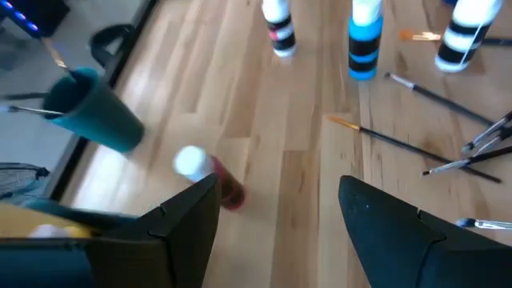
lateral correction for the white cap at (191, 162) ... left
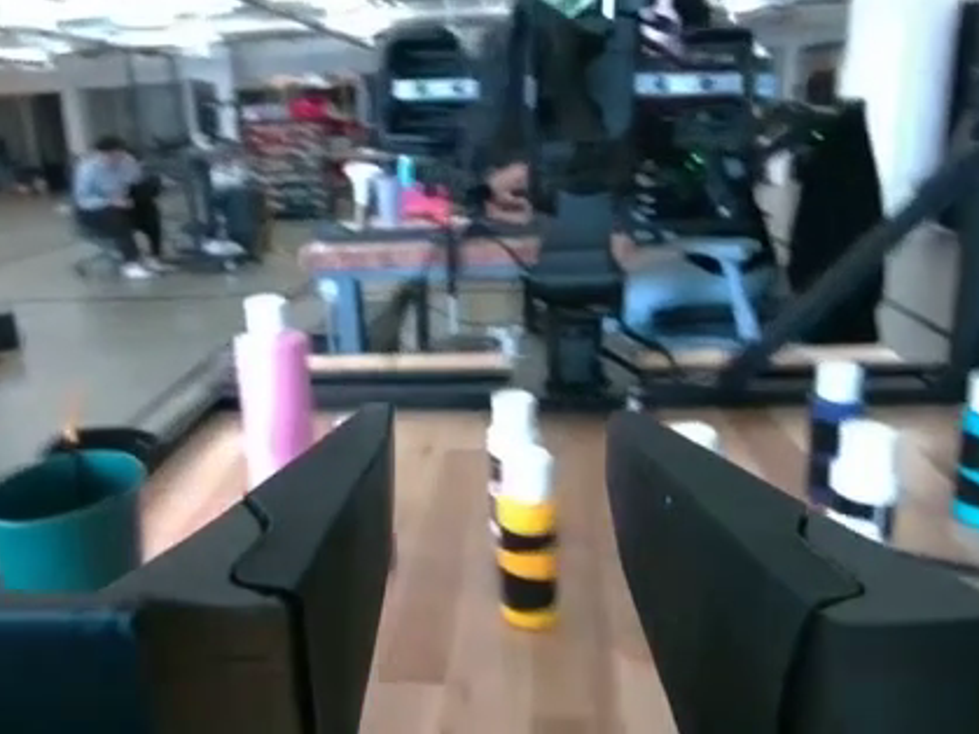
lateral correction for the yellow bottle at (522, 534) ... right
